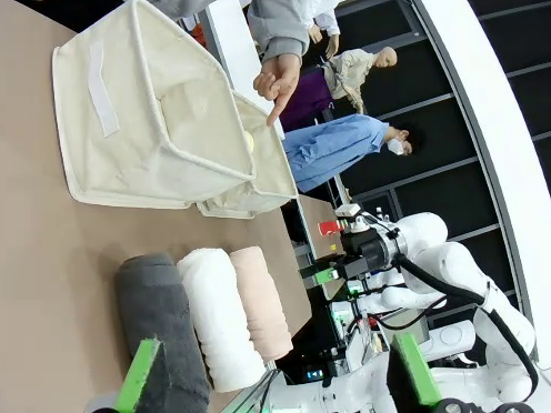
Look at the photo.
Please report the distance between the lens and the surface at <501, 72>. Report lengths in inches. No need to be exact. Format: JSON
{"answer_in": 154}
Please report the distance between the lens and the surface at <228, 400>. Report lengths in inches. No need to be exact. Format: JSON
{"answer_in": 22}
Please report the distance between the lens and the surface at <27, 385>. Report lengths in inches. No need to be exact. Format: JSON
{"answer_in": 11}
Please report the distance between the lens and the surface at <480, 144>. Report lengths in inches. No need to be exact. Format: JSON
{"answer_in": 162}
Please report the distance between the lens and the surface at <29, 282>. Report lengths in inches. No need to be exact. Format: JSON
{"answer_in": 13}
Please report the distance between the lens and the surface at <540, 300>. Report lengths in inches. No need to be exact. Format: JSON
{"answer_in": 145}
